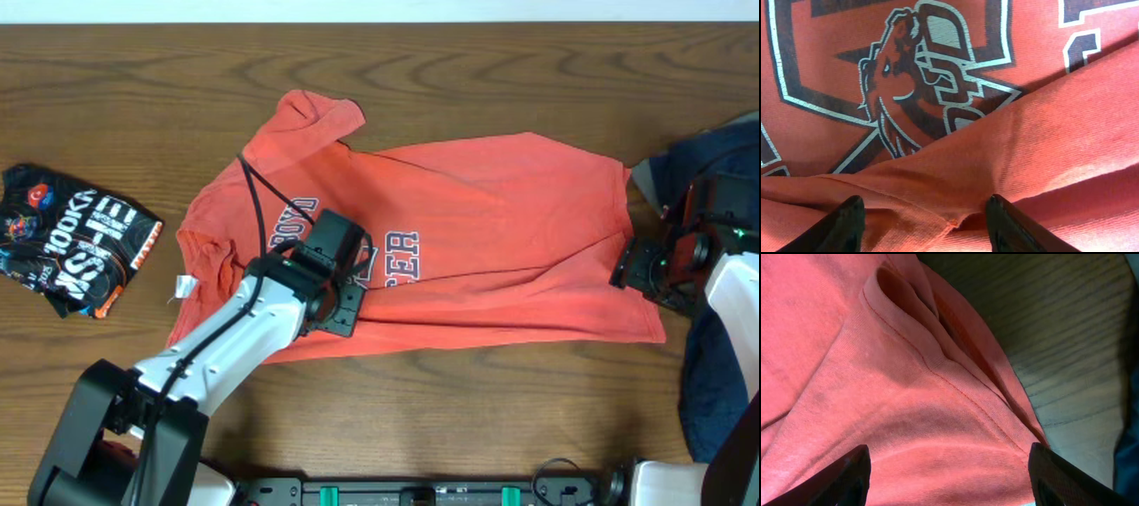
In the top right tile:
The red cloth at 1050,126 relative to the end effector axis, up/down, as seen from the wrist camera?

3.0 cm up.

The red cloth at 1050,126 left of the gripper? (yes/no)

No.

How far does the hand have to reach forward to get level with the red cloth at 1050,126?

1.5 cm.

